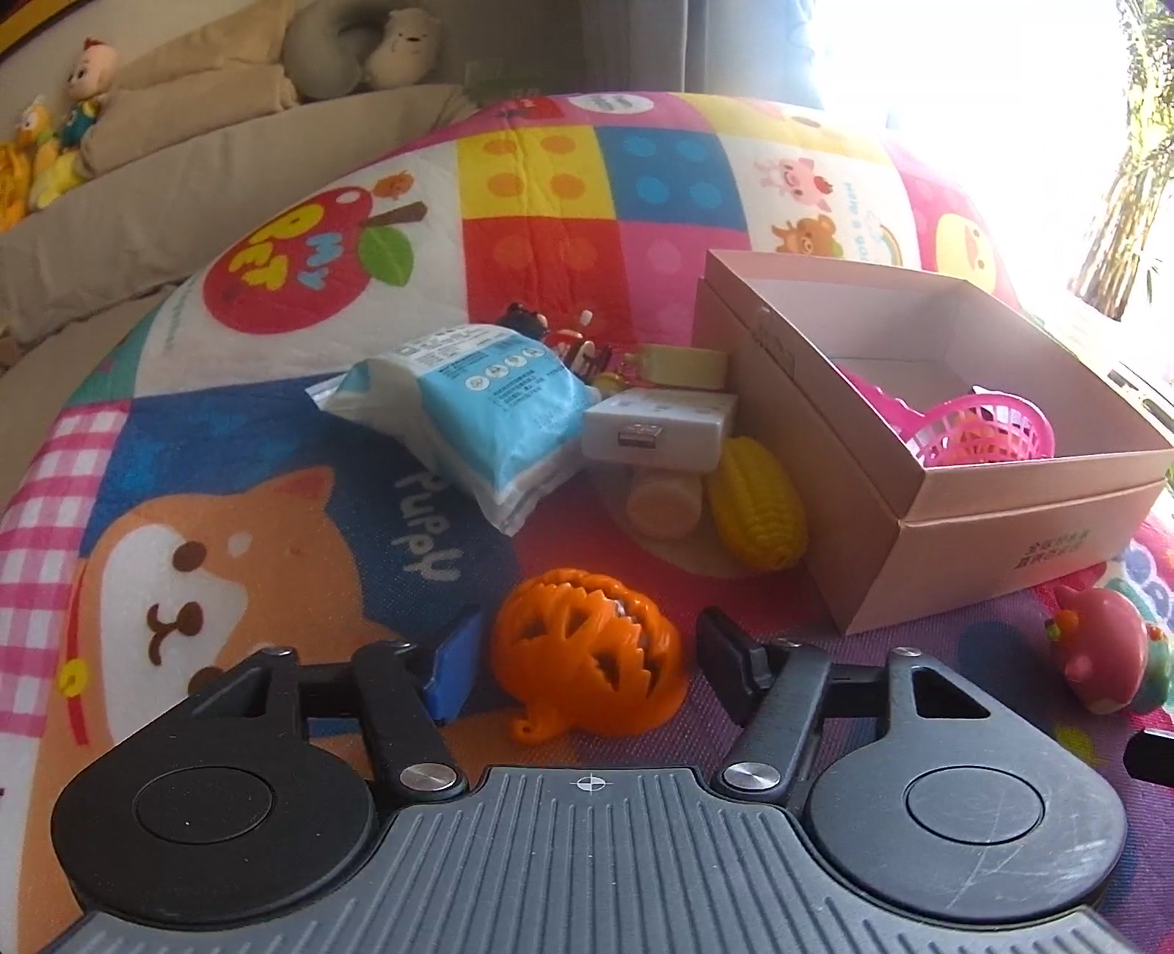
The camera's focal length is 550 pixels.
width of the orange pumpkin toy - 4.9 cm
